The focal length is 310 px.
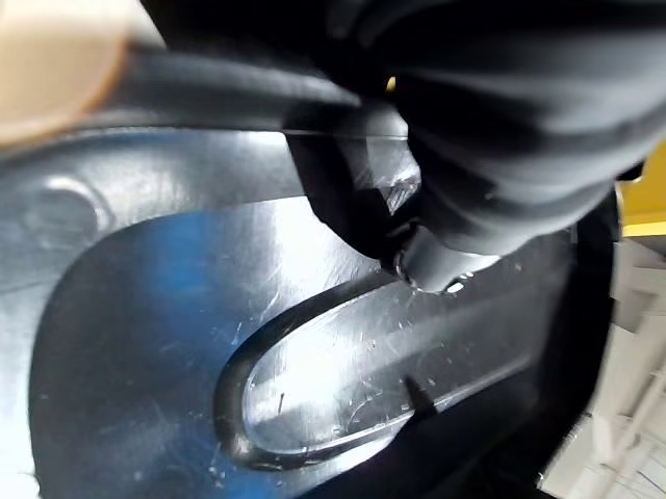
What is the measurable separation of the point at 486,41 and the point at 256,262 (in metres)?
0.07

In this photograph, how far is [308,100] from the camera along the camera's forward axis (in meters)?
0.08

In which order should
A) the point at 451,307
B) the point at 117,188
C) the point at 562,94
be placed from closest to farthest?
the point at 562,94 → the point at 117,188 → the point at 451,307

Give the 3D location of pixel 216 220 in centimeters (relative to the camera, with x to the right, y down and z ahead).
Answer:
(-3.3, -1.0, 8.3)

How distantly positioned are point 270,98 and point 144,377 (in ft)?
0.26

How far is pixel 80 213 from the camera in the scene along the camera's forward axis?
6.8 cm

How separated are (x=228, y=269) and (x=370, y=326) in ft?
0.21

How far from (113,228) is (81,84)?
2.9 cm

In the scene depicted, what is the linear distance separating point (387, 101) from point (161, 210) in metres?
0.07

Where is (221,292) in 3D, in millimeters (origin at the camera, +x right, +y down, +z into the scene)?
(-34, 10, 89)

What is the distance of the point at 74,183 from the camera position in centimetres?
6.6

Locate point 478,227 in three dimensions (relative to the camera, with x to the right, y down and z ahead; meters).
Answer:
(0.033, -0.007, 0.075)

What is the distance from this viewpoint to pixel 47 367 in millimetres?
69

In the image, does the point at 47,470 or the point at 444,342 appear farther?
the point at 444,342

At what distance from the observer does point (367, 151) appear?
98 mm

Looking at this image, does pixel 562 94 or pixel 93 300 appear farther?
pixel 93 300

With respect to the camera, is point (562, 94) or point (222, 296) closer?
point (562, 94)

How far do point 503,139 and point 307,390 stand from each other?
4.04 inches

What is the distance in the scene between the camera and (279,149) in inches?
3.35

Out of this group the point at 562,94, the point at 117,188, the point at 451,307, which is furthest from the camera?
the point at 451,307

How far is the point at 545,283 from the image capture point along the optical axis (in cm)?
19.1

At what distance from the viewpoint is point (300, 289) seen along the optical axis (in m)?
0.10

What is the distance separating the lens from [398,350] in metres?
0.14
